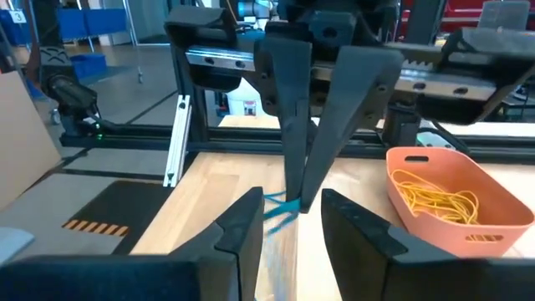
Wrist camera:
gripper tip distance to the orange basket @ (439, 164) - 349 mm.
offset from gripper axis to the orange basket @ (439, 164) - Right: 226 mm; down: 91 mm.
